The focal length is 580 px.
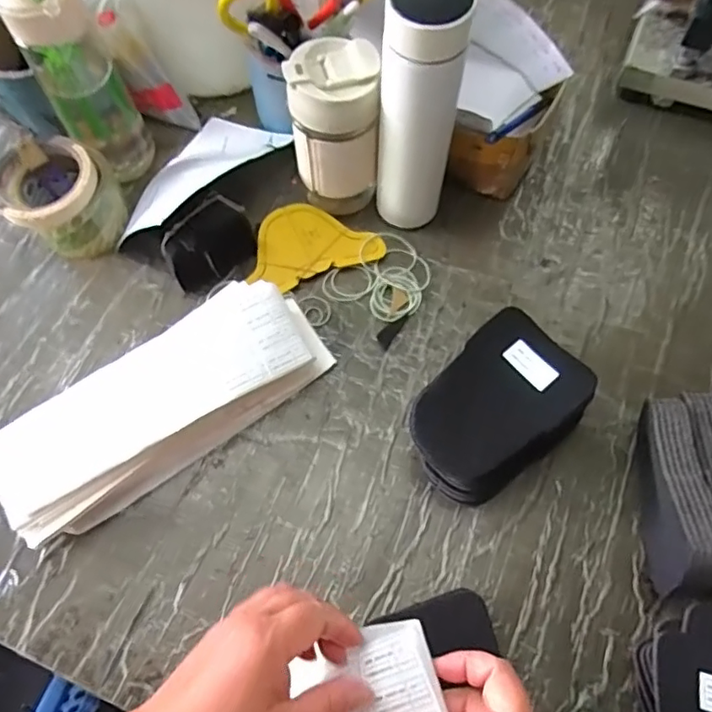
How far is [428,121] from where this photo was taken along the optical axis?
1.509ft

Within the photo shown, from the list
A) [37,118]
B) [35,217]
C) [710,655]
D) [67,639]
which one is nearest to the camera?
[710,655]

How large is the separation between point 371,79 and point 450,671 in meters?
0.43

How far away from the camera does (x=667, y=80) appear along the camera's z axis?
611mm

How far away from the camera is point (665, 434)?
0.42m

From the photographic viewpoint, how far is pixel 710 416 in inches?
17.13

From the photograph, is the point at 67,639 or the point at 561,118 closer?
the point at 67,639

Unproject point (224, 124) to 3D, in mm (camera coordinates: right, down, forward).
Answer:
(-147, -259, 649)

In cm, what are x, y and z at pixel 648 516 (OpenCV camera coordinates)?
(23.8, 13.1, 47.2)

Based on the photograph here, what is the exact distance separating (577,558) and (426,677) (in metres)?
0.19

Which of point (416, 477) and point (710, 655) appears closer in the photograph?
point (710, 655)

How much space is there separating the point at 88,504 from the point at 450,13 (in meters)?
0.45

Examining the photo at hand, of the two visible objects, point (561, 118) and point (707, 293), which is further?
point (561, 118)

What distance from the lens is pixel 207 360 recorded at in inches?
19.43

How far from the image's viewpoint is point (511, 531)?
1.554ft

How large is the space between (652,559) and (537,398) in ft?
0.52

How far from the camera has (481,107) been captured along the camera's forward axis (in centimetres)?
53.0

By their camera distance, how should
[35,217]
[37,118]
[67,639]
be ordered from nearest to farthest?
[67,639]
[35,217]
[37,118]

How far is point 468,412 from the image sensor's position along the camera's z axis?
1.438ft

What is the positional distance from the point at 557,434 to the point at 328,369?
209mm

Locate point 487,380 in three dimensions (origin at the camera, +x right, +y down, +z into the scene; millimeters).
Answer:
(102, 19, 448)

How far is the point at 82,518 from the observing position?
464 mm

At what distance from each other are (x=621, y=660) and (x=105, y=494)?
41.7cm
